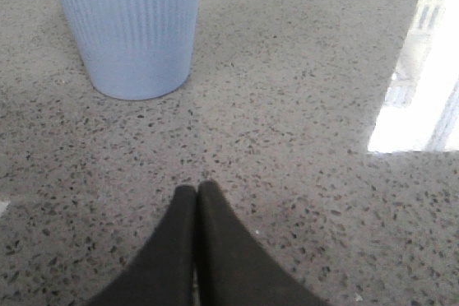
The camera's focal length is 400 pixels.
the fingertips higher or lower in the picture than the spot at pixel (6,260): Higher.
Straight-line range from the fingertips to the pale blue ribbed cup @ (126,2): 3.7 inches.
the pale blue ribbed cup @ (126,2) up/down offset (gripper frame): Up: 2.0 inches.
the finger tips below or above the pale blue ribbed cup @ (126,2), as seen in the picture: Below.
